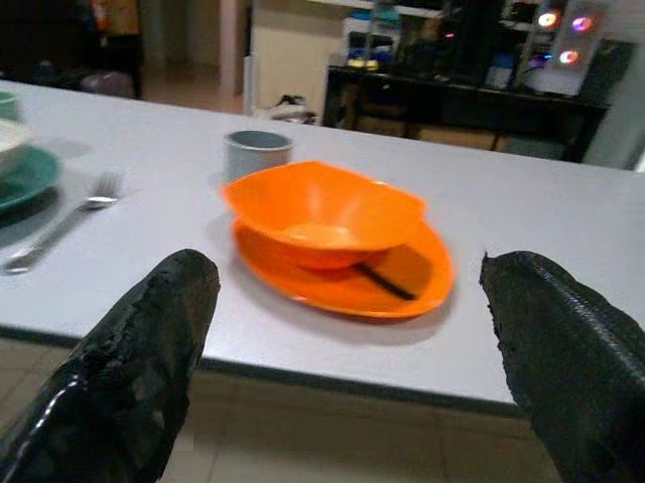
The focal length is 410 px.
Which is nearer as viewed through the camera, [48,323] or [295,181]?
[48,323]

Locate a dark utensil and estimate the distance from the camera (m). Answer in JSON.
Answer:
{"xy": [382, 282], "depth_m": 0.368}

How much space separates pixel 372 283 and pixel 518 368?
0.944 feet

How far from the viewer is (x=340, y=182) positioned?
0.437 m

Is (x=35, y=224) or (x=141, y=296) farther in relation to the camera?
(x=35, y=224)

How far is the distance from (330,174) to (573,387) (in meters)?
0.386

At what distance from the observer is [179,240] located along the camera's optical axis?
1.303 feet

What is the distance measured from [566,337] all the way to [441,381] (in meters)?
0.236

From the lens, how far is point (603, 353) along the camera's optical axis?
0.207ft

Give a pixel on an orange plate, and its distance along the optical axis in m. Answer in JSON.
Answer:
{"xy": [423, 278], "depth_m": 0.380}

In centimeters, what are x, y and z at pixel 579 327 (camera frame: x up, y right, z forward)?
(-1.5, 4.3, 6.8)

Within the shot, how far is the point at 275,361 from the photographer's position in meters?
0.286

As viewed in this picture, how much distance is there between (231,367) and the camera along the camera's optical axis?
28.3 cm

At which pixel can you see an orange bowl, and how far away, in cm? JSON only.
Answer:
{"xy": [324, 212], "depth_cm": 43.1}

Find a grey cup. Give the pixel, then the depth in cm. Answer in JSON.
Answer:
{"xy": [258, 153], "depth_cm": 43.9}

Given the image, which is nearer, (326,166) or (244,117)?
(326,166)

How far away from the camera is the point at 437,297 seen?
351 millimetres

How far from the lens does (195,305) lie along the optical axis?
3.32 inches

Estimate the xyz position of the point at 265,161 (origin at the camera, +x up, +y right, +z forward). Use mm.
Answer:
(82, -63, 447)

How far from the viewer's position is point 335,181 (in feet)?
1.438

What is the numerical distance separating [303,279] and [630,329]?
30.3 cm
